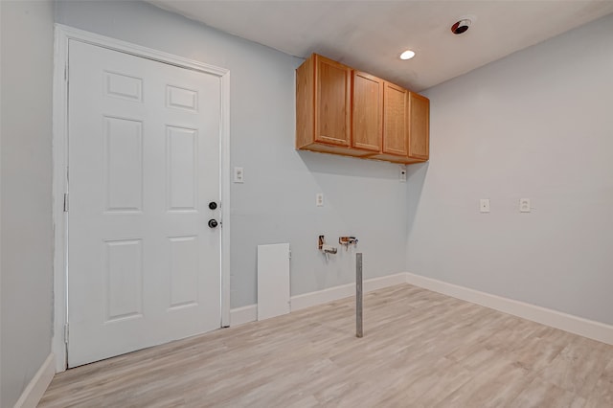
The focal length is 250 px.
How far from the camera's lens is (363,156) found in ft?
9.38

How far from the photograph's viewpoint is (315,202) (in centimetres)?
262

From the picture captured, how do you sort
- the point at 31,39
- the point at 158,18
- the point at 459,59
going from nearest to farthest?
the point at 31,39 < the point at 158,18 < the point at 459,59

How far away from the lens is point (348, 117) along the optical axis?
7.84 feet

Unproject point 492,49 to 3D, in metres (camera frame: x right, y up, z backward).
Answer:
(1.74, 1.44, -2.32)

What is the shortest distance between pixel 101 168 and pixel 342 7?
80.5 inches

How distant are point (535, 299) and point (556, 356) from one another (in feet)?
2.20

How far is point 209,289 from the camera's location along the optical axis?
2.04 m

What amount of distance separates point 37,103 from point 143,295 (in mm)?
1314

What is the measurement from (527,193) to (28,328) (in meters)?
3.65

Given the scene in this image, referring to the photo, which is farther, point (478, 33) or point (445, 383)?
point (478, 33)

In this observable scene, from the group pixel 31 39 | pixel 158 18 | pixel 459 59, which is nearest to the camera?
pixel 31 39

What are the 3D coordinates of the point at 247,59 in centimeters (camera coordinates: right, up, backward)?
(-53, 129, -223)

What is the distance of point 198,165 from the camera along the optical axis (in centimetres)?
201

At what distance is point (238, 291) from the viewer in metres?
2.16

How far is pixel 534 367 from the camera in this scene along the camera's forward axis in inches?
62.4

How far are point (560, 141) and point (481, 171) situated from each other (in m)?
0.63

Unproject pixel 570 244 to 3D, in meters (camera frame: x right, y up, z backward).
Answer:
(2.19, -0.34, -2.06)

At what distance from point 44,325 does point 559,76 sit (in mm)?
4127

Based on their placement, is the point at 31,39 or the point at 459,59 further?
the point at 459,59

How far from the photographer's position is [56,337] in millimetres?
1527

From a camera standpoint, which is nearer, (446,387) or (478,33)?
(446,387)

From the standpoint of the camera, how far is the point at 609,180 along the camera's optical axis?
189cm
